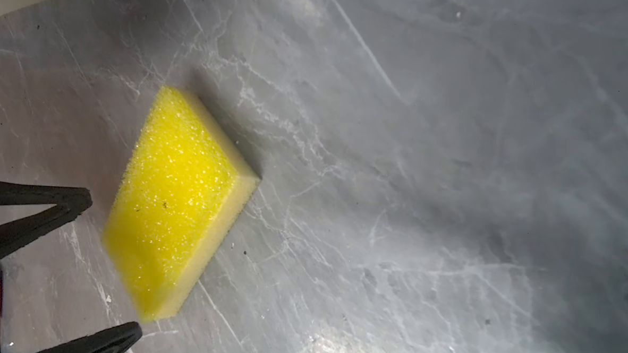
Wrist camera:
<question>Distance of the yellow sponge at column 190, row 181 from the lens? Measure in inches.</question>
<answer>7.1</answer>
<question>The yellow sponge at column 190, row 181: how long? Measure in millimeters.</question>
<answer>115</answer>
